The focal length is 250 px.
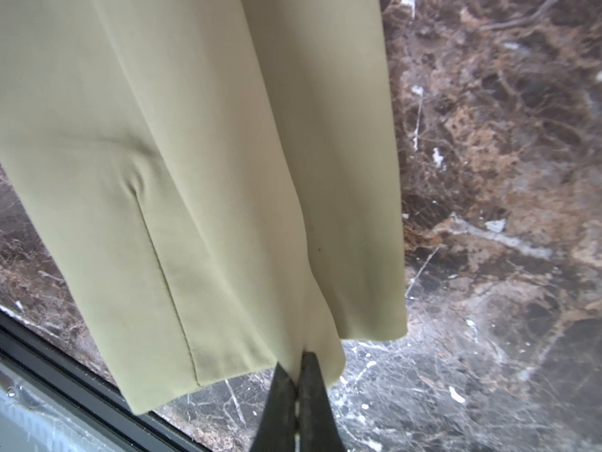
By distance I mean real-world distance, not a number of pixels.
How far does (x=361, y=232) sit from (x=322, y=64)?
0.236ft

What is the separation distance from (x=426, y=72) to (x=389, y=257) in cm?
7.6

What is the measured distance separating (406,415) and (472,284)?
82 mm

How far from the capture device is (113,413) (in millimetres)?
219

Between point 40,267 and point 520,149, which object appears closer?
point 520,149

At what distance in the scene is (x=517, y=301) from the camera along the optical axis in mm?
116

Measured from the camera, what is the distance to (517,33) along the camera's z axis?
94 mm

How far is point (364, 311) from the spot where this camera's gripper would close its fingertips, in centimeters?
5.2

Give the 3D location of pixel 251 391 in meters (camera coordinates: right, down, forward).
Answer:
(-0.034, 0.105, 0.171)

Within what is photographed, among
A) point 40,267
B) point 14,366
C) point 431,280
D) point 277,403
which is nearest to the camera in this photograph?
point 277,403

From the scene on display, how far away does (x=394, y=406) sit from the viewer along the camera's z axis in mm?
145

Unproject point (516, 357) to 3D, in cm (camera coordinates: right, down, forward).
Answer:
(10.3, 5.9, 12.2)

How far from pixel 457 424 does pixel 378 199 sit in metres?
0.12

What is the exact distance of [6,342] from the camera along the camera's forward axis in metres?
0.24

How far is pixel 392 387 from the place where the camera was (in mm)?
143

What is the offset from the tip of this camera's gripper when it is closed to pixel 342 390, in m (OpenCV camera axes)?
(0.027, 0.042, 0.057)

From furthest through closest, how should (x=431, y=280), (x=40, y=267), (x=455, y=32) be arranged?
1. (x=40, y=267)
2. (x=431, y=280)
3. (x=455, y=32)

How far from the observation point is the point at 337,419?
15.8cm

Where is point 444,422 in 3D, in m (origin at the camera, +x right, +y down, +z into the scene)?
(0.078, 0.101, 0.140)

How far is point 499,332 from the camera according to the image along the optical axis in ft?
0.40

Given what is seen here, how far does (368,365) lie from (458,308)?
57 millimetres

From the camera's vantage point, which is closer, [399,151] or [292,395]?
[292,395]

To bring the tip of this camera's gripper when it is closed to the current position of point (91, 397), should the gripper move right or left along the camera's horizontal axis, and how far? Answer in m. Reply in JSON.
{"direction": "left", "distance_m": 0.185}

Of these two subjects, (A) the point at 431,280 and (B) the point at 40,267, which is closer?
(A) the point at 431,280

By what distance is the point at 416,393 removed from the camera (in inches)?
5.50

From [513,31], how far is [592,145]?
0.05 m

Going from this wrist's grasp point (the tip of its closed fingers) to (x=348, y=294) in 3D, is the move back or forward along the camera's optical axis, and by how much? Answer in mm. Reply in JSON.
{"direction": "forward", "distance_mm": 36}
